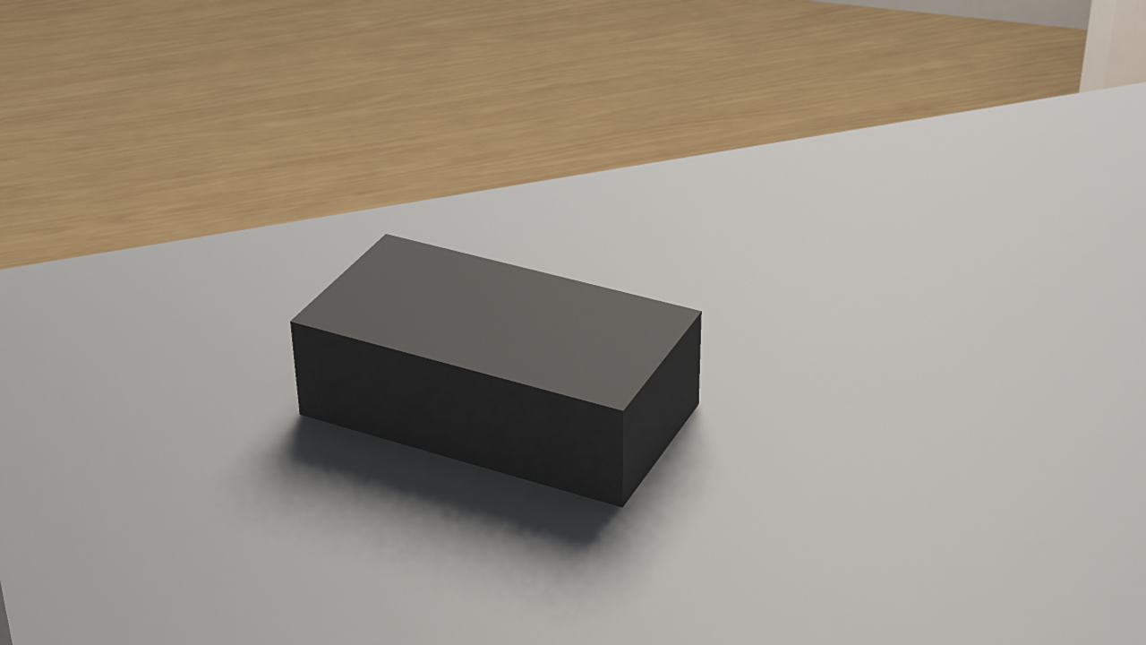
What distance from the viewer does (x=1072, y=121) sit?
0.511 metres

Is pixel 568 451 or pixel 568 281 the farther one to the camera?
pixel 568 281

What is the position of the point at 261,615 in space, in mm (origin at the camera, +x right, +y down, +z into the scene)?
(-55, 52, 356)

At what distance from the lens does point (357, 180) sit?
242.6 cm

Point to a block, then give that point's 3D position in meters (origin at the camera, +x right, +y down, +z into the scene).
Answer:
[500, 366], at (-0.014, 0.008, 0.381)

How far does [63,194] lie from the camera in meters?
2.403

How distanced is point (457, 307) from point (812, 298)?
87 mm

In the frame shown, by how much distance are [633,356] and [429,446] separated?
1.77 inches

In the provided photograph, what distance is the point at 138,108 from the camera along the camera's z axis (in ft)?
8.500

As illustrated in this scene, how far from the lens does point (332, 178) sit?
243.0 cm

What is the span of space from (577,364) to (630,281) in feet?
0.231

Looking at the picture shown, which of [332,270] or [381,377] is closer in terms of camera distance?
[381,377]

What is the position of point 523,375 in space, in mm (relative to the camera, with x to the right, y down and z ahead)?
(-9, 10, 378)

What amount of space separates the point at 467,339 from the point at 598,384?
3.0 centimetres

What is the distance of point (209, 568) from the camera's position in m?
0.367

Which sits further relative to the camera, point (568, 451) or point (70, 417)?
point (70, 417)

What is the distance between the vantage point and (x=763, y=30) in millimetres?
2772

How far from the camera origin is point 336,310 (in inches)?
15.67
